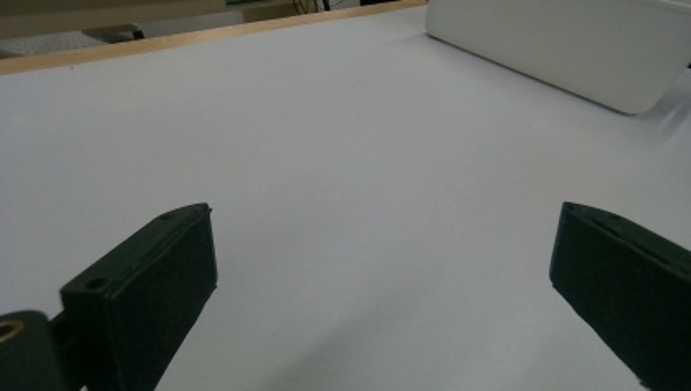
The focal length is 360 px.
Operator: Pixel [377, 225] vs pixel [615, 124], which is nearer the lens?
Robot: pixel [377, 225]
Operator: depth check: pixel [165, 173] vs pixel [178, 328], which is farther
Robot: pixel [165, 173]
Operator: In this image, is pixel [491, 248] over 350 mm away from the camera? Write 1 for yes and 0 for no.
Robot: 0
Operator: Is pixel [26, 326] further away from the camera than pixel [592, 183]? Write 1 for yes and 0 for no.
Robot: 0
